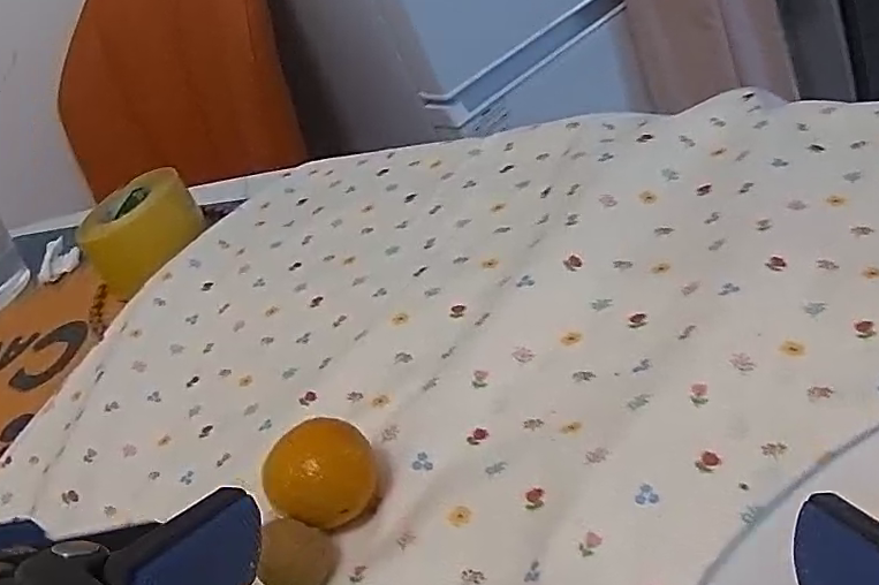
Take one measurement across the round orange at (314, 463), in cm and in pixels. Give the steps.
True span ≈ 3.7 cm
Edges: (295, 427), (347, 523)
Span in the image = √((347 − 295)² + (523 − 427)²) = 109 px
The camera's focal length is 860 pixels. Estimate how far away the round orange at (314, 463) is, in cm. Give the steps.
Depth = focal length × true span ÷ span in the image = 860 × 3.7 ÷ 109 = 29.2 cm
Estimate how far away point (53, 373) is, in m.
0.46
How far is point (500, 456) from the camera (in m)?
0.28
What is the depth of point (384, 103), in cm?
105.4
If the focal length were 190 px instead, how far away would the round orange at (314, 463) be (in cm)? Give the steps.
Depth = focal length × true span ÷ span in the image = 190 × 3.7 ÷ 109 = 6.4 cm
